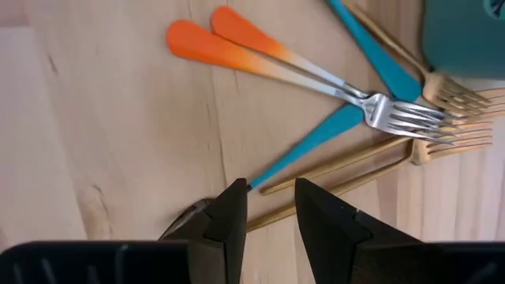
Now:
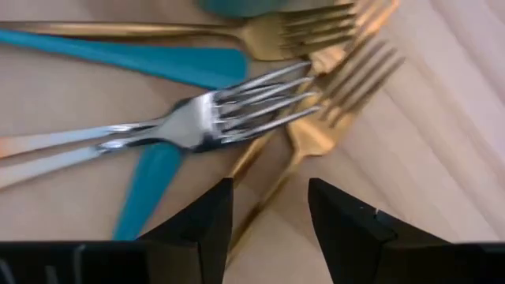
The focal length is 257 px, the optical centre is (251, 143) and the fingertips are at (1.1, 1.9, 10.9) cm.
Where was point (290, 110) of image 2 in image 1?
[421, 132]
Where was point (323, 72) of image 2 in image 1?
[445, 124]
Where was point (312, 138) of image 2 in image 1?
[418, 153]
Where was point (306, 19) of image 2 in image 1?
[454, 89]
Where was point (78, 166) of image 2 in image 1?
[312, 90]
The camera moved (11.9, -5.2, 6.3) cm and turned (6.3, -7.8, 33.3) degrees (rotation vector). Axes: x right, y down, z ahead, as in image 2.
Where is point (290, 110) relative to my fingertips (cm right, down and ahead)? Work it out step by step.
Match in image 1: (421, 132)
Lens distortion: small
Without the rotation = (421, 132) rotated by (-6.3, 7.8, -33.3) degrees = (440, 50)
Shift in x = 440 - 290 = 150 px
Pixels from centre = 440 - 251 = 189 px
Depth = (focal length · move right - pixels from centre · move ahead) / shift = (257 · 11.9 - 189 · 6.3) / 150 = (3058.3 - 1190.7) / 150 = 1867.6 / 150 = 12.5 cm
Right of the camera = (x - centre x) · depth / focal length = (290 - 251) · 12.5 / 257 = 1.9 cm
Down from the camera = (y - centre y) · depth / focal length = (110 - 143) · 12.5 / 257 = -1.6 cm
Offset = (right, down, depth) - fingertips = (1.9, -1.6, 12.5) - (1.1, 1.9, 10.9) = (0.8, -3.5, 1.6) cm
Between the fingers? no
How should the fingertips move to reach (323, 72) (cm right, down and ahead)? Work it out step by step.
Match in image 1: (445, 124)
Lens distortion: small
Without the rotation = (445, 124) rotated by (-6.3, 7.8, -33.3) degrees = (458, 28)
Shift in x = 458 - 323 = 135 px
Pixels from centre = 458 - 251 = 207 px
Depth = (focal length · move right - pixels from centre · move ahead) / shift = (257 · 11.9 - 207 · 6.3) / 135 = (3058.3 - 1304.1) / 135 = 1754.2 / 135 = 13.0 cm
Right of the camera = (x - centre x) · depth / focal length = (323 - 251) · 13.0 / 257 = 3.6 cm
Down from the camera = (y - centre y) · depth / focal length = (72 - 143) · 13.0 / 257 = -3.6 cm
Offset = (right, down, depth) - fingertips = (3.6, -3.6, 13.0) - (1.1, 1.9, 10.9) = (2.5, -5.5, 2.1) cm
Between the fingers? no
